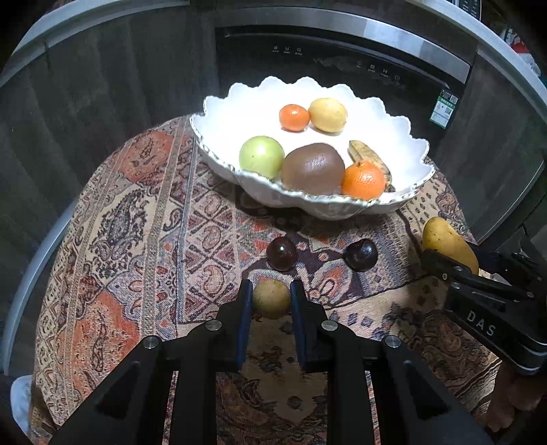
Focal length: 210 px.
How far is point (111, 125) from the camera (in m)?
0.302
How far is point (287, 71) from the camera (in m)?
0.388
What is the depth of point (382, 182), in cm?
18.6
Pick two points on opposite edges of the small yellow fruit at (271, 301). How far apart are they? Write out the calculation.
Physical span ≈ 2.3 cm
Edges: (271, 278), (271, 319)
Span in the image = 319 - 278 = 41 px
